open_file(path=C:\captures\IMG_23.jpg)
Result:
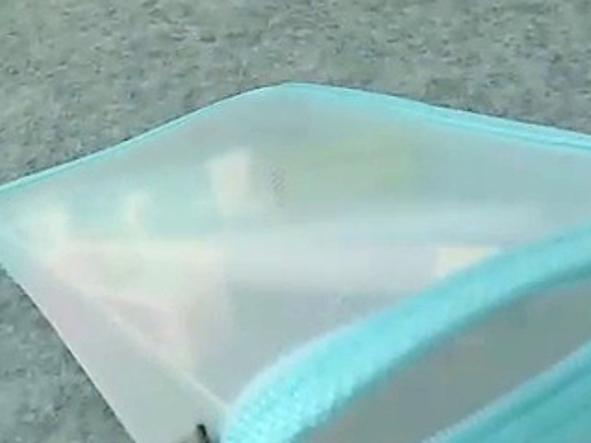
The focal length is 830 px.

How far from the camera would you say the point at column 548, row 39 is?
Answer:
330 mm.
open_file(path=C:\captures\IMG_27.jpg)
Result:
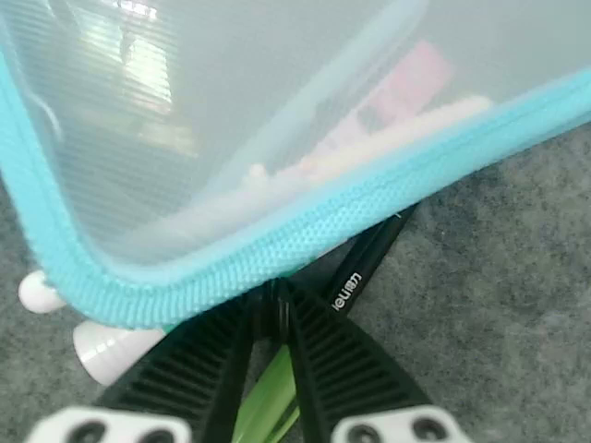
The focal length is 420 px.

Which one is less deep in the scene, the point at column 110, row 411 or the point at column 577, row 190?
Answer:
Closer: the point at column 110, row 411
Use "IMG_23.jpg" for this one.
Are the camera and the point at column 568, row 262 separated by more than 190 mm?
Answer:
no
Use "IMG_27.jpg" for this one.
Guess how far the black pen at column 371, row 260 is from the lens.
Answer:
136 mm.
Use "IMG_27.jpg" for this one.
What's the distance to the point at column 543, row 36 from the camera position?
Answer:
156 mm.
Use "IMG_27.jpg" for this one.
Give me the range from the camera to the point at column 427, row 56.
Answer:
It's 149 mm away.
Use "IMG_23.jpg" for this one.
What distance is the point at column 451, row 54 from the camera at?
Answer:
Roughly 333 mm from the viewpoint.
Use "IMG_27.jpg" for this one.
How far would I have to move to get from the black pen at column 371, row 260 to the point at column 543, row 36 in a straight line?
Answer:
They're about 108 mm apart.
